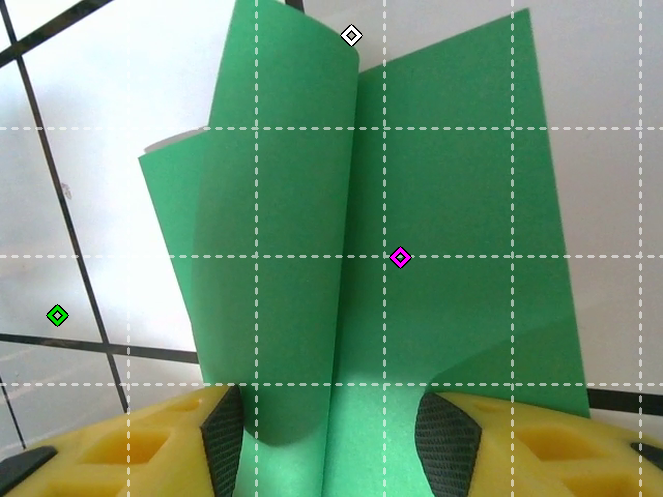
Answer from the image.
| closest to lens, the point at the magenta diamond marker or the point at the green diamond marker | the point at the magenta diamond marker |
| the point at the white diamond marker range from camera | 7.6 centimetres |
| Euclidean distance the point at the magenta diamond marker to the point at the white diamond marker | 4.3 centimetres |
